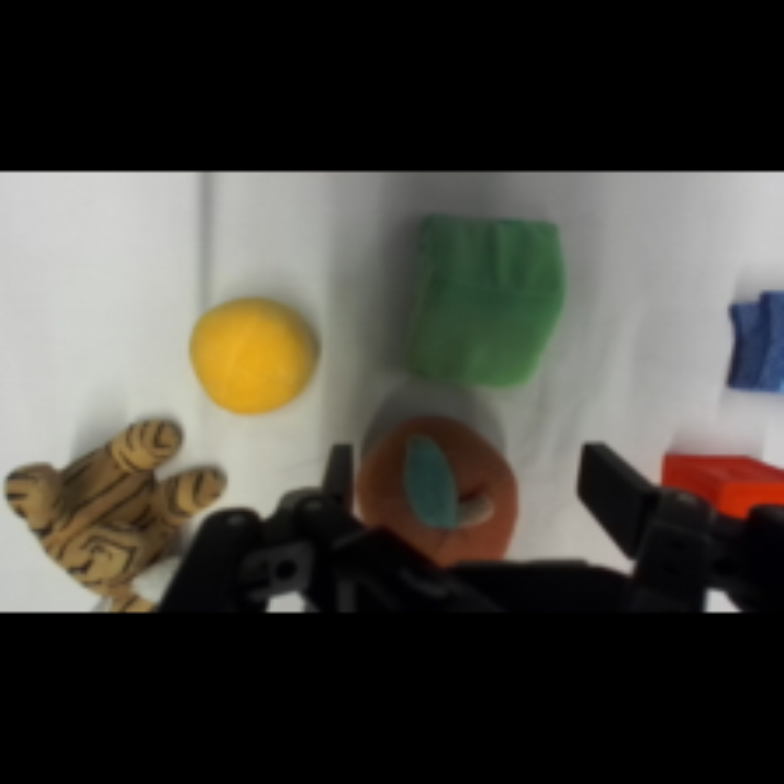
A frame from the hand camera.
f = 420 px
- If the blue block at pixel <757, 341> were moved slightly rightward in the frame, would it get farther from the striped tiger toy at pixel <110, 505> in the image?
- yes
- In image coordinates where x increases rightward, what sign, positive or negative, does the horizontal displacement from the blue block at pixel <757, 341> to the striped tiger toy at pixel <110, 505> have?
- negative
- If you edit the photo so the yellow ball at pixel <253, 355> and the red-orange fruit at pixel <435, 491> trade places, would the yellow ball at pixel <253, 355> then be on the right or left of the red-orange fruit at pixel <435, 491>?
- right
